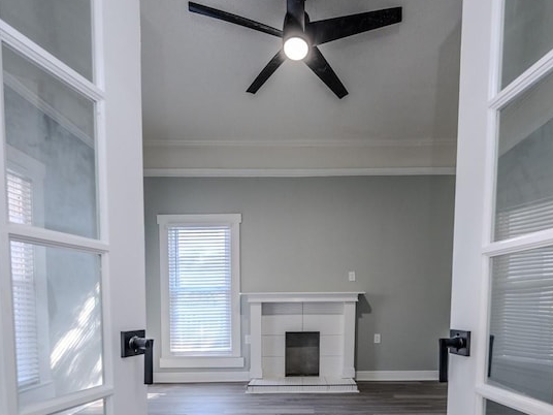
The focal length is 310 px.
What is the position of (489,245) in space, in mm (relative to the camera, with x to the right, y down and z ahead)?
(554, 98, 788)

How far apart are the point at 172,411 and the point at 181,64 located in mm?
3178

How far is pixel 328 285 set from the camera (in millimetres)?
3771

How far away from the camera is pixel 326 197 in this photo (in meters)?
3.82

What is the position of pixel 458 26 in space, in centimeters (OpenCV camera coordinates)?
(123, -122, 205)

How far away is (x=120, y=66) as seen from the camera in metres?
0.90

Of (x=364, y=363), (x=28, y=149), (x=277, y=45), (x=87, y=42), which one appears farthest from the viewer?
(x=364, y=363)

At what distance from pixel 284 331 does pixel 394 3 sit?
11.1ft

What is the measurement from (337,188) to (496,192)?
3.04m

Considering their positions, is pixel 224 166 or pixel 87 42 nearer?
pixel 87 42

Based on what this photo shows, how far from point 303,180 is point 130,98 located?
9.84ft

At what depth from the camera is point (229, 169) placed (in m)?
3.81

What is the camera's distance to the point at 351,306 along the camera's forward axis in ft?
12.1

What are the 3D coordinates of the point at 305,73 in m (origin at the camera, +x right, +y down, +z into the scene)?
(0.25, -1.11, 2.60)

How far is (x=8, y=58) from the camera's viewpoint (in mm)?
637

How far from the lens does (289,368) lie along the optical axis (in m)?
3.75

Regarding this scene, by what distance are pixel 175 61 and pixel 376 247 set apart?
2.88 metres

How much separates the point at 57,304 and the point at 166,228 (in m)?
3.22

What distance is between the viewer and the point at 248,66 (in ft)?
8.32

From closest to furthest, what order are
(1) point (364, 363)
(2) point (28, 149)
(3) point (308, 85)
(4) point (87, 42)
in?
(2) point (28, 149)
(4) point (87, 42)
(3) point (308, 85)
(1) point (364, 363)

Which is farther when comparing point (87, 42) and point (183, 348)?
point (183, 348)

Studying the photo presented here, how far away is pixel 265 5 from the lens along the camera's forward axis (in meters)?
2.02

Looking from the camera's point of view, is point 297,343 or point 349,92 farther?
point 297,343
